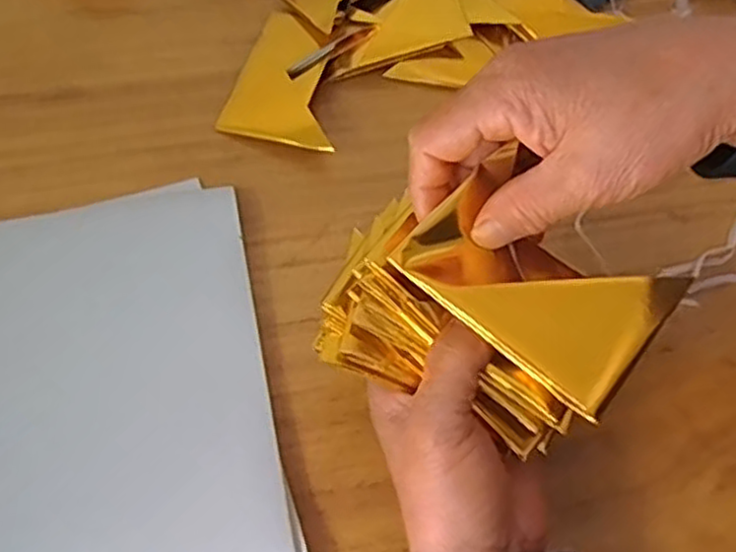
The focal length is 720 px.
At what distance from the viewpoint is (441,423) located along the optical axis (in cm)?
26.3

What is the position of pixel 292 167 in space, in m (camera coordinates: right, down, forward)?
(-0.044, -0.064, 0.418)

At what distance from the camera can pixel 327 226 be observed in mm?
402

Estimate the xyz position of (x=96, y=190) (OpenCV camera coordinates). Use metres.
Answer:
(-0.151, -0.048, 0.399)

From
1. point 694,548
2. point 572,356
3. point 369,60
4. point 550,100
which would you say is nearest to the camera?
point 550,100

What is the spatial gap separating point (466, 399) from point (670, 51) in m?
0.139

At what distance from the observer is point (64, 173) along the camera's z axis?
15.91 inches

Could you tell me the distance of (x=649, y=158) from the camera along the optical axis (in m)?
0.242

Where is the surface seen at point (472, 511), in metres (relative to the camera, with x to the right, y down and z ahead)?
(0.038, 0.084, 0.263)

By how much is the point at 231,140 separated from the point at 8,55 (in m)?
0.154

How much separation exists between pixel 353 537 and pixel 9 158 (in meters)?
0.281

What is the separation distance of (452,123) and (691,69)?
0.081 m

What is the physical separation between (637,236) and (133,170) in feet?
0.951

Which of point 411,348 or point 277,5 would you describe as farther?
point 277,5

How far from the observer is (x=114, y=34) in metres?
0.456

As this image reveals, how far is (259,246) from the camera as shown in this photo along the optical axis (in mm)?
391

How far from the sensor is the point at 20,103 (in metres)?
0.425

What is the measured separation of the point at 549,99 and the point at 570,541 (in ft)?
0.675

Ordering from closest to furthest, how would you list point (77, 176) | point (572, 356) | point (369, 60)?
point (572, 356)
point (77, 176)
point (369, 60)

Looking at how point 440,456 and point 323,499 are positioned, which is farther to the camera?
point 323,499

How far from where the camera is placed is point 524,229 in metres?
0.274

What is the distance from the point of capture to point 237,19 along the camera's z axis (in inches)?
18.35
